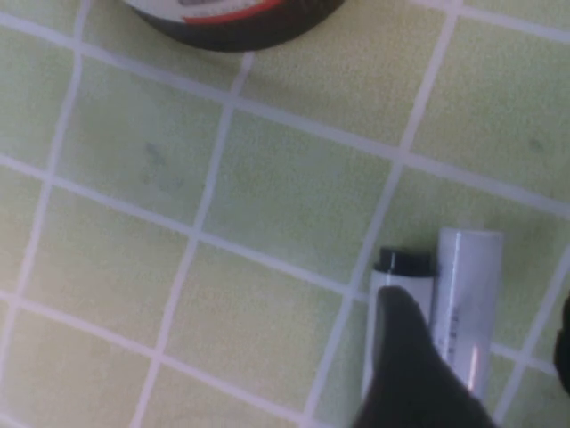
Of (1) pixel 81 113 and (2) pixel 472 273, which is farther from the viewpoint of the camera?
(1) pixel 81 113

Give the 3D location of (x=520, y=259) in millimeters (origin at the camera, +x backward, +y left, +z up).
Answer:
(-143, -64, -10)

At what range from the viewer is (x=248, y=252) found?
0.157m

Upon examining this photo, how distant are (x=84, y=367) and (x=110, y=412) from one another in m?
0.016

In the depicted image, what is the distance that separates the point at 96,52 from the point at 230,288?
80mm

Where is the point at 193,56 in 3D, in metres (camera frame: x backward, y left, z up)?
(-0.155, 0.024, 0.047)

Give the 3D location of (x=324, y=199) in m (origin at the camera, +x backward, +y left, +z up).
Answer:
(-0.151, -0.013, 0.006)

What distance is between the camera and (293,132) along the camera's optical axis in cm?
15.1

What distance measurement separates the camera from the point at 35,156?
0.549ft

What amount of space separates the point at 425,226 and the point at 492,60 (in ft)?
0.151

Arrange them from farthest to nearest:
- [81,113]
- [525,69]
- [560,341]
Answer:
[81,113], [525,69], [560,341]

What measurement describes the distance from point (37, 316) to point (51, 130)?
0.059 m

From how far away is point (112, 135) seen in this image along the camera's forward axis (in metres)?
0.162

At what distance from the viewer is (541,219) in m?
0.141

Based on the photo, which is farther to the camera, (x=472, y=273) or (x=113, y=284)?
(x=113, y=284)

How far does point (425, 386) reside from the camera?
0.236ft

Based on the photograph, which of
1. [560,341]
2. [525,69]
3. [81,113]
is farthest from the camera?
[81,113]

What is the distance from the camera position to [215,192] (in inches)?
6.19

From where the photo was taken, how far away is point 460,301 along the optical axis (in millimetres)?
140

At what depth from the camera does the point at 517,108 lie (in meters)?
0.140

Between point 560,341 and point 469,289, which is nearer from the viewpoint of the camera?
point 560,341

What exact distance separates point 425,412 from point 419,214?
0.288 feet

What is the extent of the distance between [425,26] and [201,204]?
3.08 inches
